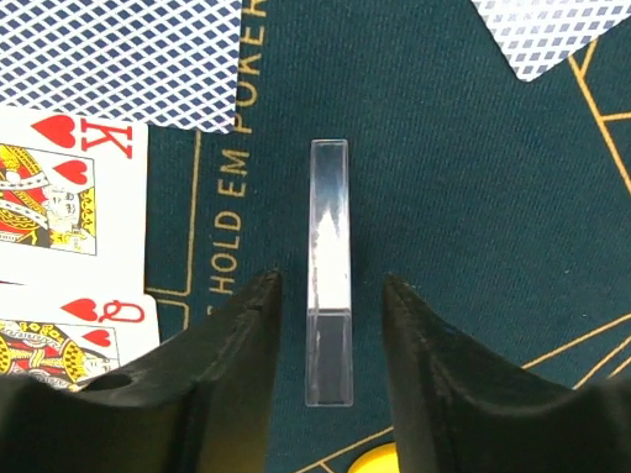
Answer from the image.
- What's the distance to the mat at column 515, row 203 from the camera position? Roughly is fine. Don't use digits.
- Sixteen centimetres
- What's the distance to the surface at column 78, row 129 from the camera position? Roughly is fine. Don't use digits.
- Fifteen centimetres
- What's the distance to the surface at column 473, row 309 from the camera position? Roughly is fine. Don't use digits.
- Eighteen centimetres
